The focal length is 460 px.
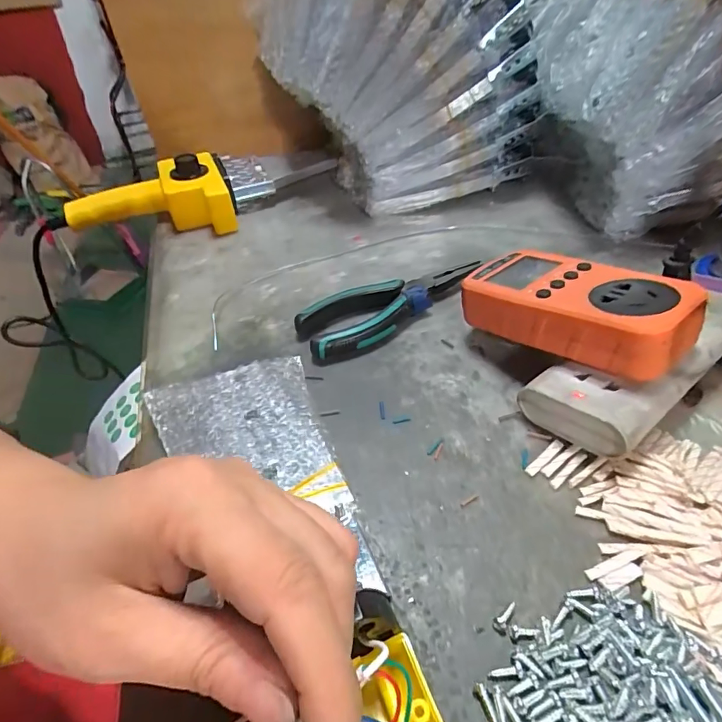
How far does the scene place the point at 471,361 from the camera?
1.031 ft

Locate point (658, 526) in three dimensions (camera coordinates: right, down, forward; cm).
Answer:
(14.1, 7.8, 21.6)

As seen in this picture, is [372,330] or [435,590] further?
[372,330]

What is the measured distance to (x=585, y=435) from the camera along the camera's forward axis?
0.808 feet

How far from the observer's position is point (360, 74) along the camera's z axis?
398mm

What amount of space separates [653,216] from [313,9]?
352 millimetres

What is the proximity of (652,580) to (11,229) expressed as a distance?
8.552ft

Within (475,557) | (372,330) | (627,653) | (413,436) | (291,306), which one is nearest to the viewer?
(627,653)

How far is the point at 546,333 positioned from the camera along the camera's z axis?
0.27 meters

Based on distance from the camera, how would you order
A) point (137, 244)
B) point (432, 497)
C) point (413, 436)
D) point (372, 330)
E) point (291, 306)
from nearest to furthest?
point (432, 497)
point (413, 436)
point (372, 330)
point (291, 306)
point (137, 244)

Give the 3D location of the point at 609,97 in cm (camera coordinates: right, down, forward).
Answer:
(19.1, -20.3, 35.2)

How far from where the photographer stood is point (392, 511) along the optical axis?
23.6 cm

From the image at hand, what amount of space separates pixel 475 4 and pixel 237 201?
0.928 ft

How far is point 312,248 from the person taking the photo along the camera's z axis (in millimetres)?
430

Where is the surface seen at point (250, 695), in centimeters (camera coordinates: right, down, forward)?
(-2.9, 8.7, 11.9)

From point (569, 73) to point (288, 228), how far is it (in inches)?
11.16

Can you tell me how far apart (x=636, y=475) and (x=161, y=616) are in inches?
8.80

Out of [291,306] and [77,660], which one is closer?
[77,660]

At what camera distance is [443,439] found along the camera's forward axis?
0.878 feet

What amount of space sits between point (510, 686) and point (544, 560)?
0.184ft

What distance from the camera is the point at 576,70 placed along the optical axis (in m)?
0.38

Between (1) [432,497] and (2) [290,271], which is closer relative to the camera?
(1) [432,497]

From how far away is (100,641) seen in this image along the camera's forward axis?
0.12 metres
